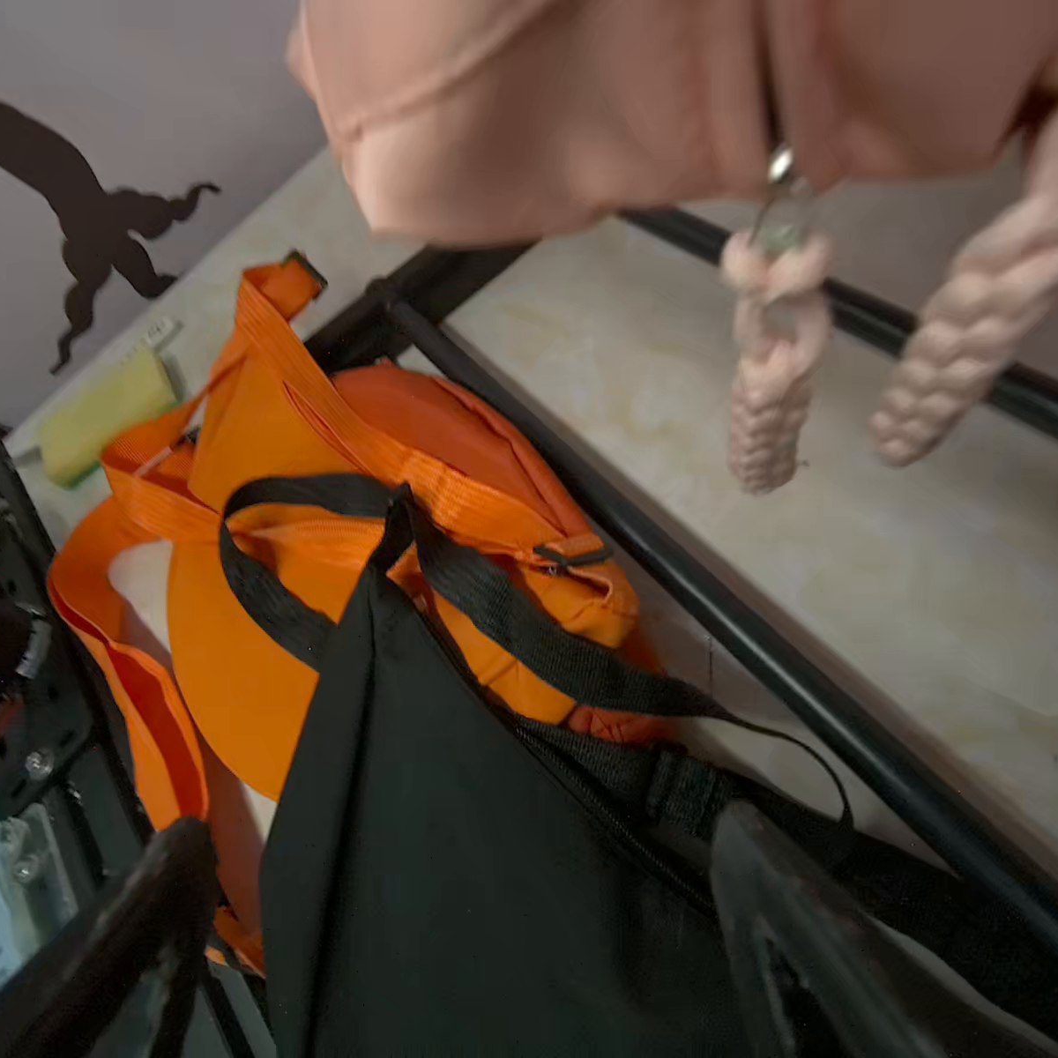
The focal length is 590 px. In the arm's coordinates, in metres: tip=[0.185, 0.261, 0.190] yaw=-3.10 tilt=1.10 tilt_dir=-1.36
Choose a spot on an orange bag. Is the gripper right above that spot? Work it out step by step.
Orange bag: pixel (393, 424)
Spot straight below the gripper: (597, 907)
Error right in the image ≈ -0.084 m
Error up in the image ≈ 0.216 m
Image right, in the arm's axes = (cos(yaw), sin(yaw)) = (cos(-3.10), sin(-3.10)) = (-0.999, -0.042)
Image up, in the arm's axes = (-sin(yaw), cos(yaw)) = (0.042, -0.999)
Move = error right · image right + error up · image up = -0.084 · (-0.999, -0.042) + 0.216 · (0.042, -0.999) = (0.093, -0.212) m
Goal = tip + move = (0.185, 0.261) + (0.093, -0.212) = (0.278, 0.049) m
Distance to move = √(0.093² + (-0.212)²) = 0.232 m
Lined up (within 0.02 m)? 0.232 ≥ 0.02, so no
